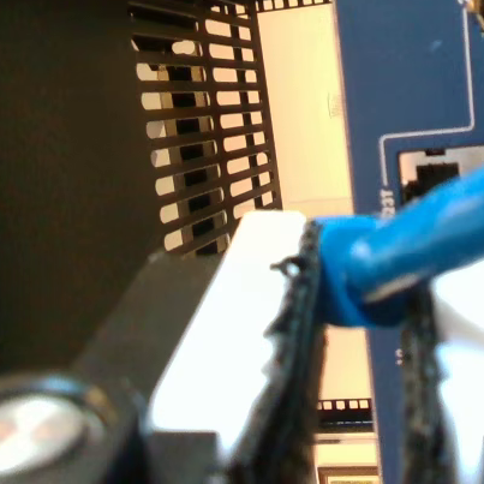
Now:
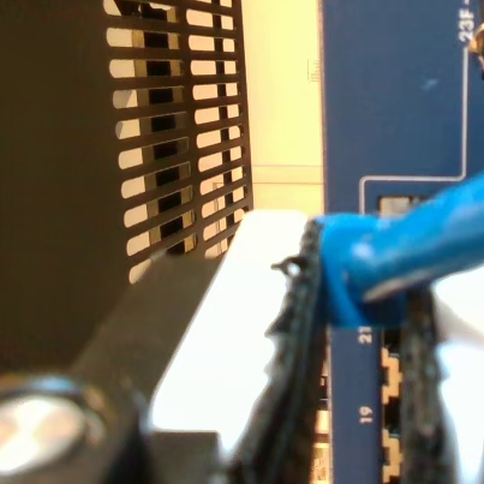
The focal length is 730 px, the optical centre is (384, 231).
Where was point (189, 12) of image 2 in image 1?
[211, 46]
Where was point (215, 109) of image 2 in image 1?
[242, 137]
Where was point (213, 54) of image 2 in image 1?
[236, 85]
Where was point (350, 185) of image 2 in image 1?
[371, 146]
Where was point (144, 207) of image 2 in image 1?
[182, 231]
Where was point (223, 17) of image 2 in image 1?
[244, 50]
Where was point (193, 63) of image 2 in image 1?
[219, 94]
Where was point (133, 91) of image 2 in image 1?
[165, 122]
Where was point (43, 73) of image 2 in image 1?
[81, 107]
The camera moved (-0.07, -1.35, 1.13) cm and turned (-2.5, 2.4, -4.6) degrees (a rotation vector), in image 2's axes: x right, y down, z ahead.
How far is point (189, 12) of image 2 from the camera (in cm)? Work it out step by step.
In image 1: (211, 46)
Lens distortion: small
Without the rotation = (211, 46) rotated by (2.5, -2.4, 4.6) degrees = (193, -5)
Disparity in y = -5 − 12 = -17 px
Pixels from centre = -5 − 231 = -236 px
Depth = (focal length × move down − pixels from centre × move ahead) ÷ disparity = (730 × (-1.35) − (-236) × 1.13) ÷ (-17) = (-985.5 − (-266.68)) ÷ (-17) = -718.82 ÷ (-17) = 42.3 cm
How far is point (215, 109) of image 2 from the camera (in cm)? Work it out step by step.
In image 1: (242, 137)
Lens distortion: small
Without the rotation = (242, 137) rotated by (2.5, -2.4, 4.6) degrees = (218, 91)
Disparity in y = 91 − 109 = -18 px
Pixels from centre = 91 − 231 = -140 px
Depth = (focal length × move down − pixels from centre × move ahead) ÷ disparity = (730 × (-1.35) − (-140) × 1.13) ÷ (-18) = (-985.5 − (-158.2)) ÷ (-18) = -827.3 ÷ (-18) = 46.0 cm
